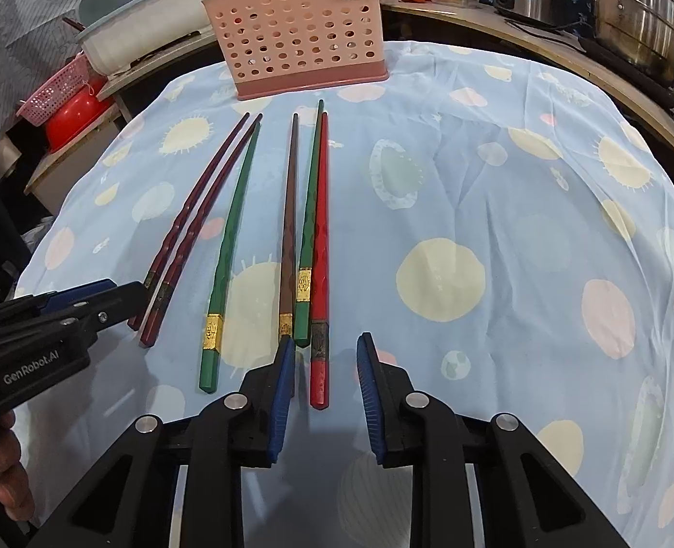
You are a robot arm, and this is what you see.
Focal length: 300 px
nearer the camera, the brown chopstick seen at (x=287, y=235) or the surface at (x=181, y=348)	the surface at (x=181, y=348)
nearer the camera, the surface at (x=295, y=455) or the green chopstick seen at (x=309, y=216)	the surface at (x=295, y=455)
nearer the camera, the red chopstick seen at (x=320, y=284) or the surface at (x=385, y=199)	the red chopstick seen at (x=320, y=284)
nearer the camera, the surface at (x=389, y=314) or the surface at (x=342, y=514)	the surface at (x=342, y=514)
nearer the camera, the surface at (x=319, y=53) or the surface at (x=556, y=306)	the surface at (x=556, y=306)
